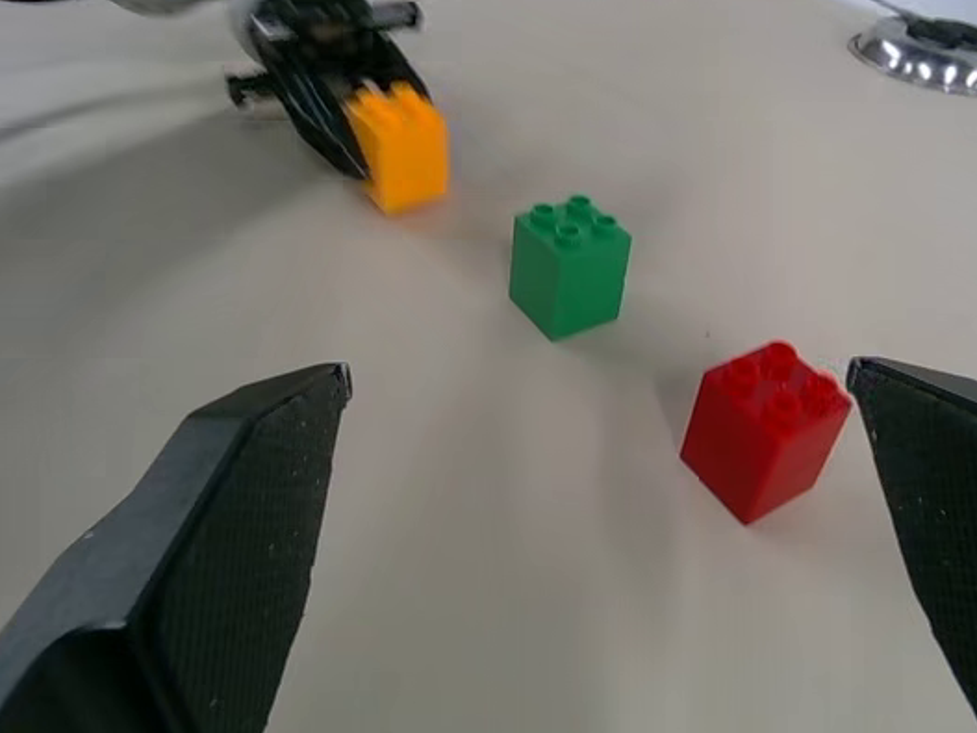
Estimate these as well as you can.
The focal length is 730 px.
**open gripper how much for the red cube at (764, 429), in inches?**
1.9 in

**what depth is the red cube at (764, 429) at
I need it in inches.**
7.5 in

